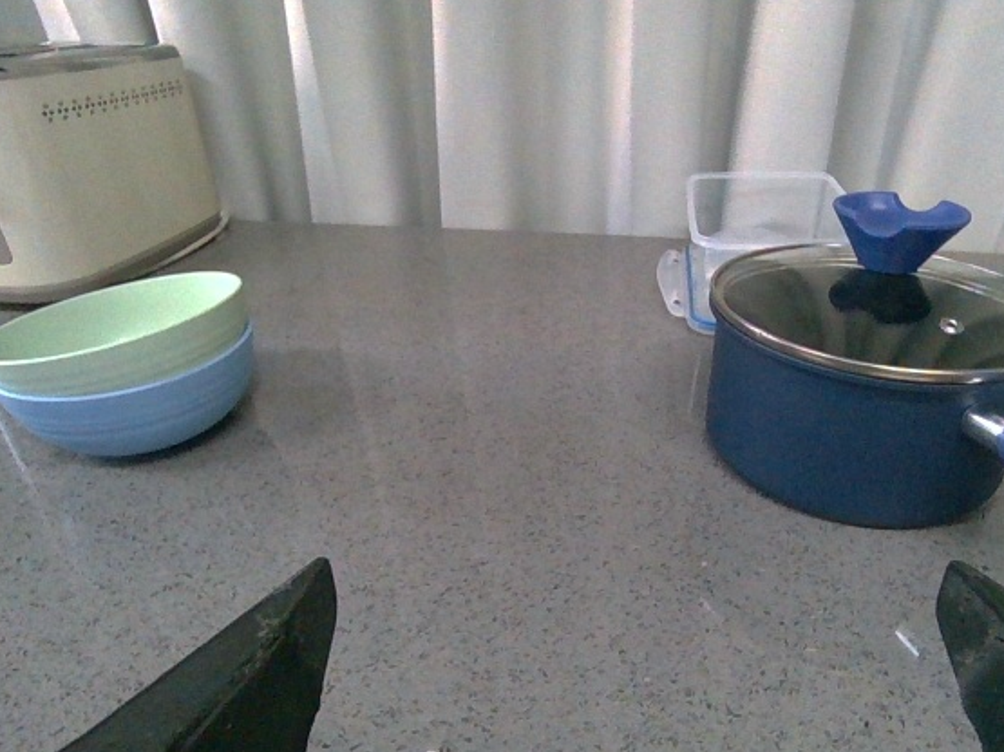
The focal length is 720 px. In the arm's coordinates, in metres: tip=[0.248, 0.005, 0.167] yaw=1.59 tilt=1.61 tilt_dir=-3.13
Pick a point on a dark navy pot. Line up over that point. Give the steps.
Dark navy pot: at (880, 400)
Where the gripper would land: below the picture
Offset right in the picture ≈ 0.128 m
Offset up in the picture ≈ 0.202 m
Picture right, in the arm's axes = (cos(yaw), sin(yaw)) = (cos(1.59), sin(1.59)) = (-0.019, 1.000)
Picture up, in the arm's axes = (-sin(yaw), cos(yaw)) = (-1.000, -0.019)
Move = offset right × picture right + offset up × picture up = 0.128 × (-0.019, 1.000) + 0.202 × (-1.000, -0.019) = (-0.204, 0.124) m
New position = tip + move = (0.248, 0.005) + (-0.204, 0.124) = (0.044, 0.129) m
Distance to move = √((-0.204)² + 0.124²) = 0.239 m
Lined up before the move (within 0.02 m)? 0.239 ≥ 0.02, so no
